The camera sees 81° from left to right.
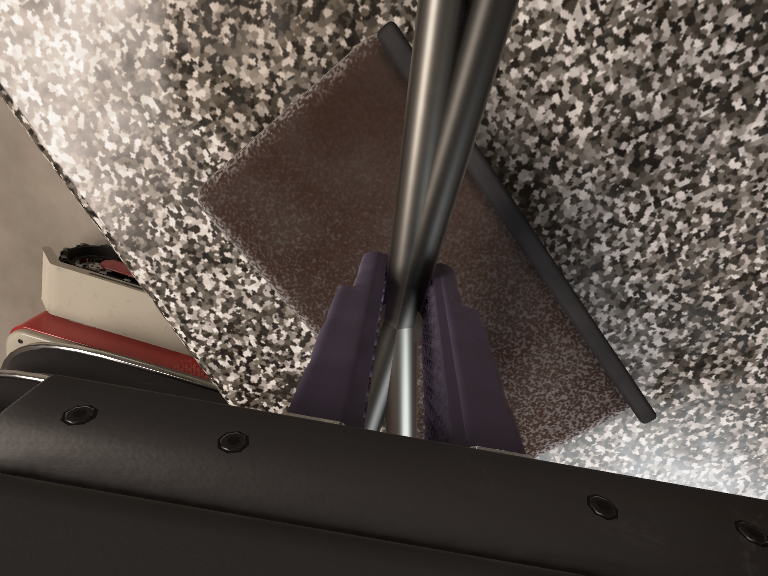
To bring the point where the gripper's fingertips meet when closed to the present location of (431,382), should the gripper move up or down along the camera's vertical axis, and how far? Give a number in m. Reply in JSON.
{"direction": "down", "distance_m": 0.031}

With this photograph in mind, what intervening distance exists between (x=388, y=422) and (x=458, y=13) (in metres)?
0.169

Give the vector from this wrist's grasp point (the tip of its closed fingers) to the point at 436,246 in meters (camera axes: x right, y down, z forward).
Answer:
(0.011, -0.013, -0.034)

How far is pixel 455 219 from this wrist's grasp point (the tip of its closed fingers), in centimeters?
5.7

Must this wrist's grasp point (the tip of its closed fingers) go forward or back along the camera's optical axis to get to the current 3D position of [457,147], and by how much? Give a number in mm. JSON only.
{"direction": "back", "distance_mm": 51}

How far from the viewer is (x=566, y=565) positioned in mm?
61

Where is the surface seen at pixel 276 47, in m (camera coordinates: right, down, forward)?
(-0.071, -0.158, 0.296)

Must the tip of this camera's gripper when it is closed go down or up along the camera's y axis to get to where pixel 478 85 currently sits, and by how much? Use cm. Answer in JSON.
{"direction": "up", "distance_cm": 6.4}

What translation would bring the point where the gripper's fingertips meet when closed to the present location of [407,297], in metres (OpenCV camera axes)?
(0.000, 0.007, -0.026)

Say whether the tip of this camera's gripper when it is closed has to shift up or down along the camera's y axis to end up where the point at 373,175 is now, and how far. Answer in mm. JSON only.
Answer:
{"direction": "up", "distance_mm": 56}

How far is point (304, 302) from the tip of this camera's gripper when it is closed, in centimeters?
8.2

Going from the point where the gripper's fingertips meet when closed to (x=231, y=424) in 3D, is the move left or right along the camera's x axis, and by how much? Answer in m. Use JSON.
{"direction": "left", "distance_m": 0.035}

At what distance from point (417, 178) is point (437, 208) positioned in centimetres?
1.3

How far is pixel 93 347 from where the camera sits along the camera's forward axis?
29.96 inches

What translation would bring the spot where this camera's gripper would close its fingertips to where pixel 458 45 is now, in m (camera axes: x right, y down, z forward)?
(0.015, -0.077, -0.060)

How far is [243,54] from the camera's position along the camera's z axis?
0.980 feet

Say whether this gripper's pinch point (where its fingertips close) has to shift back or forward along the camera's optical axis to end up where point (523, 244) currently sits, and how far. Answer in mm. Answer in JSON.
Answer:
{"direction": "forward", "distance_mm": 22}

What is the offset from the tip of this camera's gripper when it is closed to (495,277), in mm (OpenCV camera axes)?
(53, -3, 46)

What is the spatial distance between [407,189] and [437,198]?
12 millimetres

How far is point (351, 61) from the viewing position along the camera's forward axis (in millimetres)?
220
